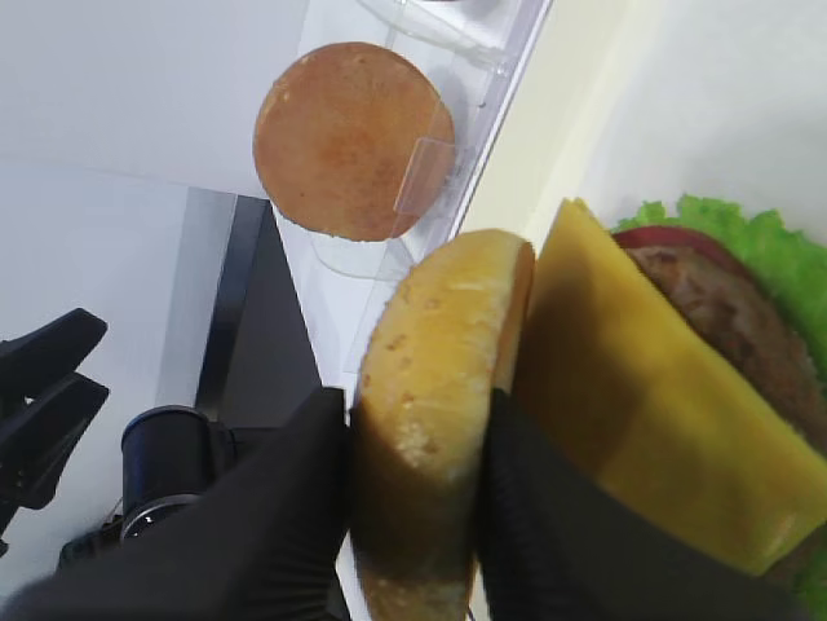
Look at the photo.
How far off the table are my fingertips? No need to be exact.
95 millimetres
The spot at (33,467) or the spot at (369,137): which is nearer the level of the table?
The spot at (369,137)
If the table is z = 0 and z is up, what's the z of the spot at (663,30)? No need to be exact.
0 millimetres
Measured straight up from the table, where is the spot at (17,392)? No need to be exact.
198 millimetres
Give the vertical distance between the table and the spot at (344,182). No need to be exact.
57 millimetres
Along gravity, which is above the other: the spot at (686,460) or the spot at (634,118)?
The spot at (686,460)
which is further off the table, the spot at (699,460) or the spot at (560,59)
The spot at (699,460)
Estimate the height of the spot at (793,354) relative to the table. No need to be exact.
36 millimetres
